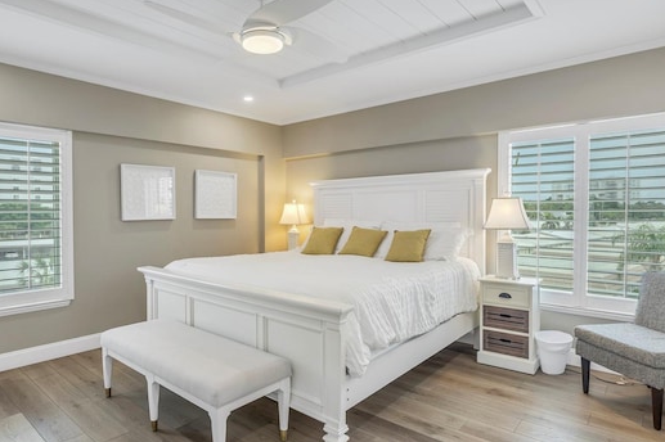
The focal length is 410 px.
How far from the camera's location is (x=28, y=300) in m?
3.44

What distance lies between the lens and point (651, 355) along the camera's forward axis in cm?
259

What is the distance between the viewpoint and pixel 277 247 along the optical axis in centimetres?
577

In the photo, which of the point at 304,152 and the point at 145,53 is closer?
the point at 145,53

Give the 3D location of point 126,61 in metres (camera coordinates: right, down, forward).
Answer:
(-1.74, -1.35, 3.45)

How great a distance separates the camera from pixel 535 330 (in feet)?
11.7

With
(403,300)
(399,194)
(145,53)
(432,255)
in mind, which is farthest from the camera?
(399,194)

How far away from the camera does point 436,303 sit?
3191mm

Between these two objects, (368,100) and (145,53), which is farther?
(368,100)

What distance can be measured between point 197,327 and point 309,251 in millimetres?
1807

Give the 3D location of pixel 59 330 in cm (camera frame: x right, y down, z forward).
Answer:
(-253, 102, 365)

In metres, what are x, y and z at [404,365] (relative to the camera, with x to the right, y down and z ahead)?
(0.49, 1.00, 2.84)

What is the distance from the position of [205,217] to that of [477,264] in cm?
306

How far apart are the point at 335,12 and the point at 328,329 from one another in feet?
6.94

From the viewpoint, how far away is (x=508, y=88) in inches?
156

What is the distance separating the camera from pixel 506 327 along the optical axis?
360 cm

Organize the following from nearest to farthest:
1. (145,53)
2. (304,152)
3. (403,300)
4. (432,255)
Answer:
1. (403,300)
2. (145,53)
3. (432,255)
4. (304,152)

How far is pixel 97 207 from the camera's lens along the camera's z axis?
12.8ft

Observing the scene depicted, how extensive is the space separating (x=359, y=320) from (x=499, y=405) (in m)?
1.30

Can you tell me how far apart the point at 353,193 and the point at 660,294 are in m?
3.00

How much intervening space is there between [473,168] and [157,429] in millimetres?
3575

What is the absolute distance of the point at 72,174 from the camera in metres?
3.74

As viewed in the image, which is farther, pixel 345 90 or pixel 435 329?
pixel 345 90
